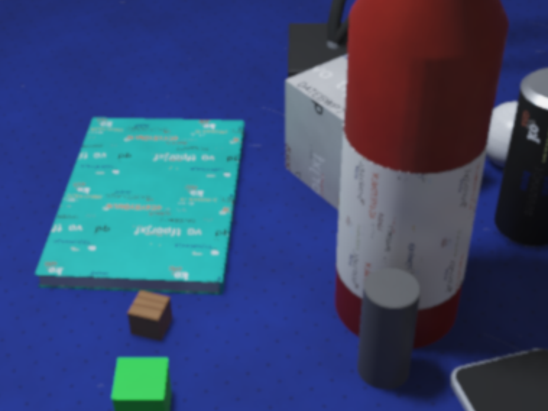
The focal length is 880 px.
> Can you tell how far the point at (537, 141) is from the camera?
0.630 m
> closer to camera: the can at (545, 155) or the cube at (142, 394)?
The cube
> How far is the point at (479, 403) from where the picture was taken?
0.573 m
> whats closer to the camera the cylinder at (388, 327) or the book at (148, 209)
The cylinder
